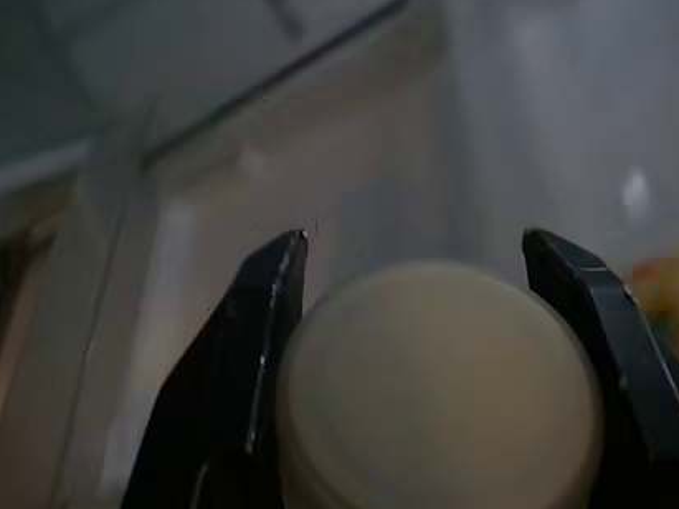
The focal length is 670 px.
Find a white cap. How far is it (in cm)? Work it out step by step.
Position in the image: (440, 425)
Opposite edges: (278, 418), (600, 418)
Apparent size = 600 - 278 = 322 px
True size: about 3.4 cm
Depth = focal length * true size / apparent size = 670 * 3.4 / 322 = 7.1 cm
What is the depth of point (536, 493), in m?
0.065
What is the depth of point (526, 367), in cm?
7.4
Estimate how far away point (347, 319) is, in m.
0.079
